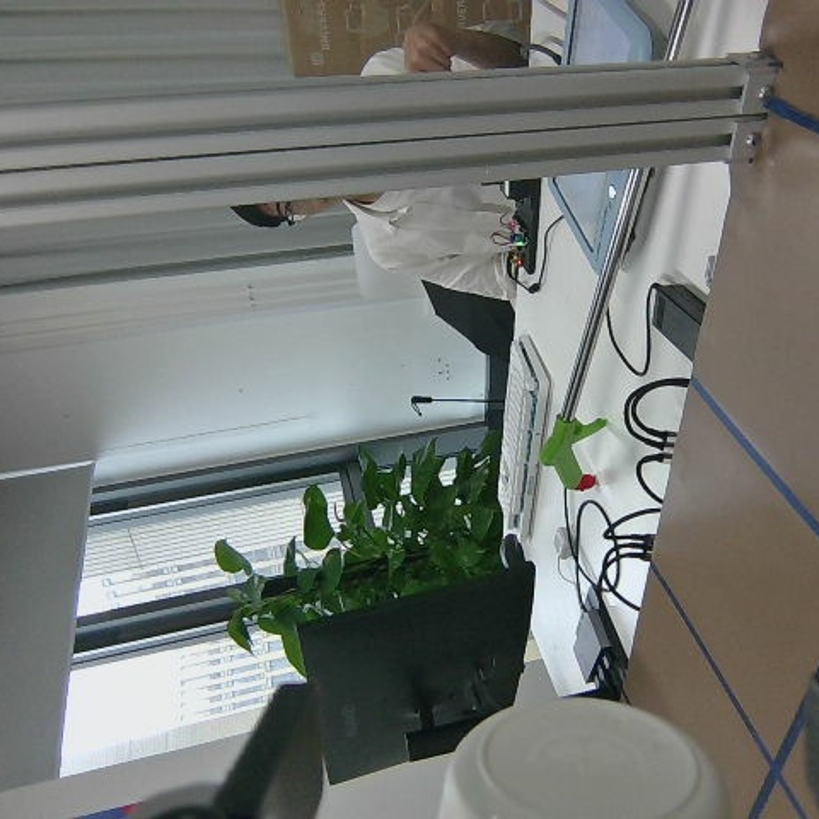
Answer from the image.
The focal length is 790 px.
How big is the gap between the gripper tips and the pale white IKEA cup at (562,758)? about 13 mm
